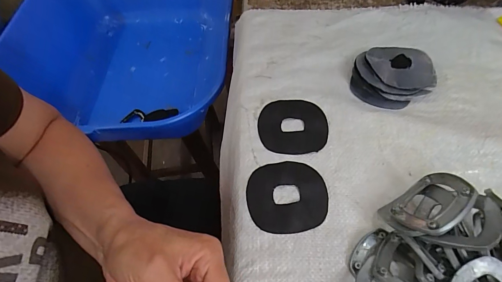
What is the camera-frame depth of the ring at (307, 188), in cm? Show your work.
Edge pixels: (246, 198), (328, 198)
True size across the line of sight ≈ 8.6 cm
Size in the image = 328 - 246 = 82 px
Focal length ≈ 300 px
Depth = focal length × true size / size in the image = 300 × 8.6 / 82 = 31.5 cm
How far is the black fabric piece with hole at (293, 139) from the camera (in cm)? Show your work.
Edge pixels: (257, 127), (328, 127)
True size across the line of sight ≈ 8.5 cm
Size in the image = 328 - 257 = 71 px
Depth = focal length × true size / size in the image = 300 × 8.5 / 71 = 35.9 cm
